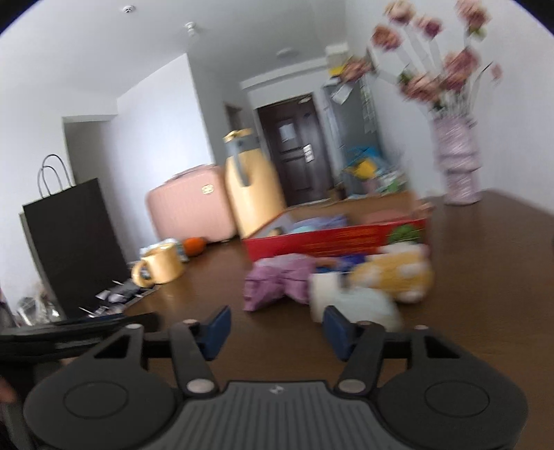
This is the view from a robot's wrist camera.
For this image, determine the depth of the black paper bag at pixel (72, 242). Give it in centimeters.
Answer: 51.1cm
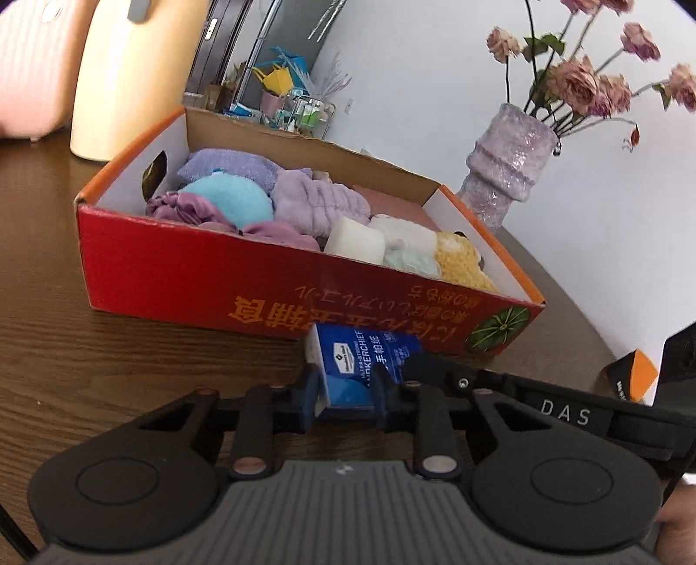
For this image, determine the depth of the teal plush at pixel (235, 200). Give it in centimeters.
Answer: 21.8cm
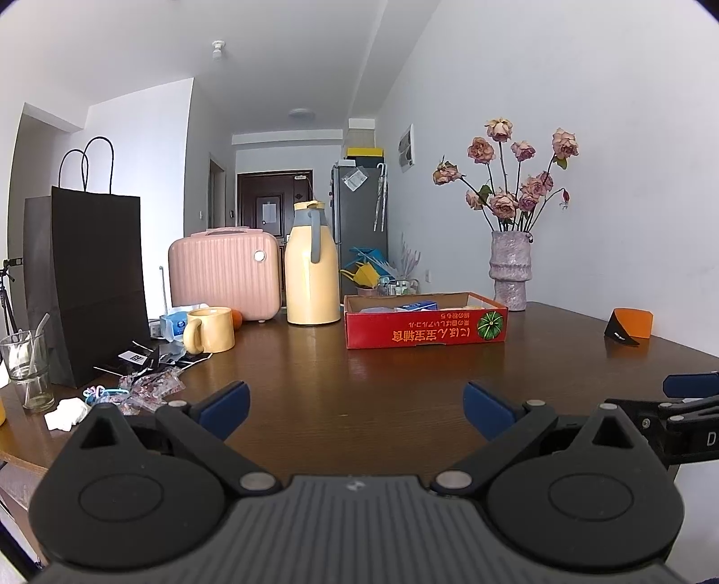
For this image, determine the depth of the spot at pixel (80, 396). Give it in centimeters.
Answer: 36.3cm
